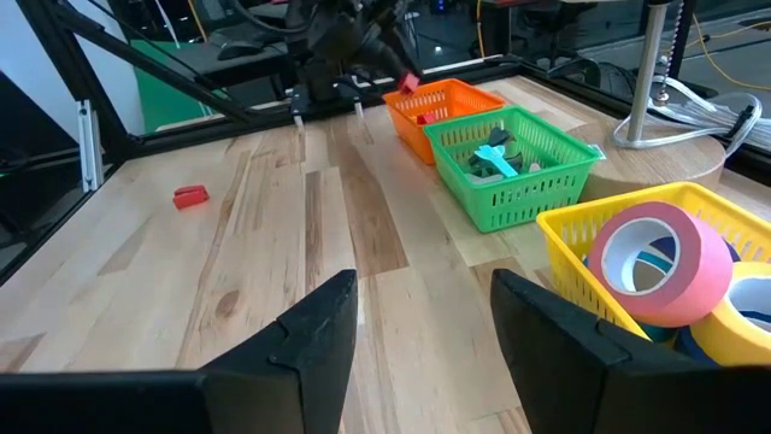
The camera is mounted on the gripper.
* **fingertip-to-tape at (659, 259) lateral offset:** 15.0 cm right
